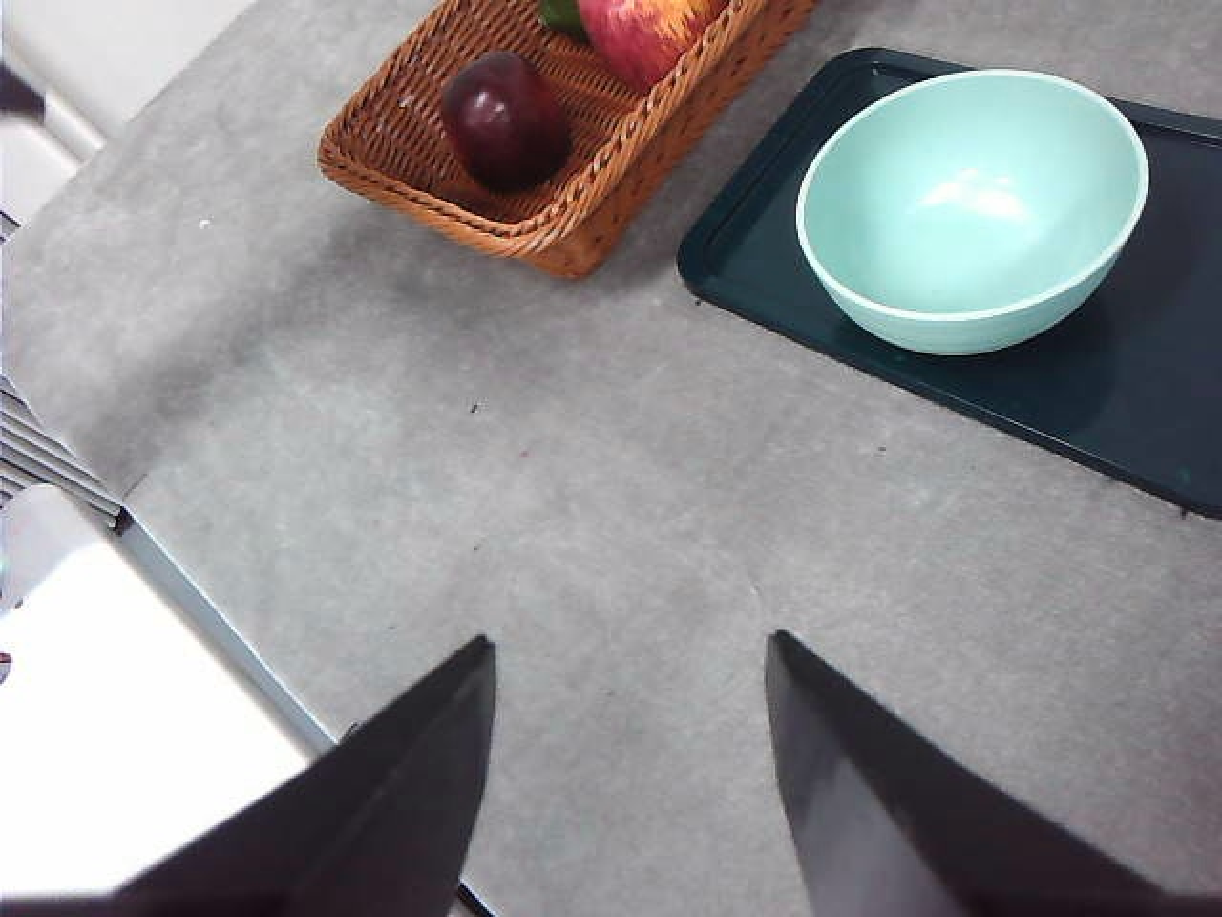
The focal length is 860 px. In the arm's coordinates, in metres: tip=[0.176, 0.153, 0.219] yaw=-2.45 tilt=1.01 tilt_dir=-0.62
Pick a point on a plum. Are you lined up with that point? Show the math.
Plum: pixel (505, 119)
Spot straight below the gripper: (855, 867)
Error right in the image ~ -0.116 m
Error up in the image ~ 0.343 m
Image right, in the arm's axes = (cos(yaw), sin(yaw)) = (cos(-2.45), sin(-2.45)) = (-0.770, -0.638)
Image up, in the arm's axes = (-sin(yaw), cos(yaw)) = (0.638, -0.770)
Move = error right * image right + error up * image up = -0.116 * (-0.770, -0.638) + 0.343 * (0.638, -0.770) = (0.308, -0.190) m
New position = tip + move = (0.176, 0.153) + (0.308, -0.190) = (0.484, -0.037) m
Length of the move = sqrt(0.308**2 + (-0.190)**2) = 0.362 m
Lined up (within 0.02 m)? 0.362 >= 0.02, so no
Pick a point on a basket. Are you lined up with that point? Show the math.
Basket: pixel (571, 220)
Spot straight below the gripper: (855, 867)
Error right in the image ~ -0.076 m
Error up in the image ~ 0.252 m
Image right, in the arm's axes = (cos(yaw), sin(yaw)) = (cos(-2.45), sin(-2.45)) = (-0.770, -0.638)
Image up, in the arm's axes = (-sin(yaw), cos(yaw)) = (0.638, -0.770)
Move = error right * image right + error up * image up = -0.076 * (-0.770, -0.638) + 0.252 * (0.638, -0.770) = (0.219, -0.146) m
New position = tip + move = (0.176, 0.153) + (0.219, -0.146) = (0.395, 0.007) m
Length of the move = sqrt(0.219**2 + (-0.146)**2) = 0.263 m
Lined up (within 0.02 m)? 0.263 >= 0.02, so no
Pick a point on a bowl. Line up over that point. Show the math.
Bowl: pixel (970, 209)
Spot straight below the gripper: (855, 867)
Error right in the image ~ 0.088 m
Error up in the image ~ 0.250 m
Image right, in the arm's axes = (cos(yaw), sin(yaw)) = (cos(-2.45), sin(-2.45)) = (-0.770, -0.638)
Image up, in the arm's axes = (-sin(yaw), cos(yaw)) = (0.638, -0.770)
Move = error right * image right + error up * image up = 0.088 * (-0.770, -0.638) + 0.250 * (0.638, -0.770) = (0.092, -0.249) m
New position = tip + move = (0.176, 0.153) + (0.092, -0.249) = (0.268, -0.096) m
Length of the move = sqrt(0.092**2 + (-0.249)**2) = 0.265 m
Lined up before the move (within 0.02 m)? 0.265 >= 0.02, so no
